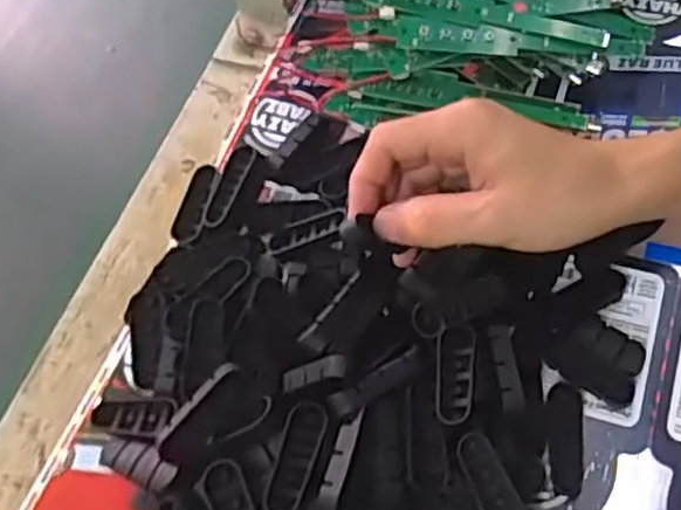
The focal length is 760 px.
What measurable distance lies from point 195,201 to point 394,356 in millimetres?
155

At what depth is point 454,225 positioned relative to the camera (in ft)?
1.110

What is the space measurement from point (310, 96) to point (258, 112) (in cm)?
3.2

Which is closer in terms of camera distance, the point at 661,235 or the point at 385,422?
the point at 385,422

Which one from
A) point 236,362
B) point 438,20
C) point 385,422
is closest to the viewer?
point 385,422

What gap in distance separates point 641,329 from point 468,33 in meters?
0.191

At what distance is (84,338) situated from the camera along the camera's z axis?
1.475ft

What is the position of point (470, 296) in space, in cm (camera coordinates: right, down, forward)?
(6.8, 2.1, 39.0)

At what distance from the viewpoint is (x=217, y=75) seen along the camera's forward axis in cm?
51.0

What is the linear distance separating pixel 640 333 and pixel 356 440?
0.478 feet

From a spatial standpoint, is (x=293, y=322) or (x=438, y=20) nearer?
(x=293, y=322)

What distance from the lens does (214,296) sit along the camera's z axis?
40.7 centimetres

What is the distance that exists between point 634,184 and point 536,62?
4.77 inches

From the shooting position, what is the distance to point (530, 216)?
0.330 m

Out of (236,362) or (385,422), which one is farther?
(236,362)

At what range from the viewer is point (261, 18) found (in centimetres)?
51.7

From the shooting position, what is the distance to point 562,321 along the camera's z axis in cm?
37.0

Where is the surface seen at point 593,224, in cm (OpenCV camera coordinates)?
(11.5, -1.4, 33.4)

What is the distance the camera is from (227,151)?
46.7 cm

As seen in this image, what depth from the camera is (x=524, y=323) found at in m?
0.379

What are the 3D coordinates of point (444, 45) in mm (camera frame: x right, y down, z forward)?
(59, -120, 425)

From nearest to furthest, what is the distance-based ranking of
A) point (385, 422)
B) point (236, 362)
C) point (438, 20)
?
1. point (385, 422)
2. point (236, 362)
3. point (438, 20)

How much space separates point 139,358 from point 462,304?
0.160m
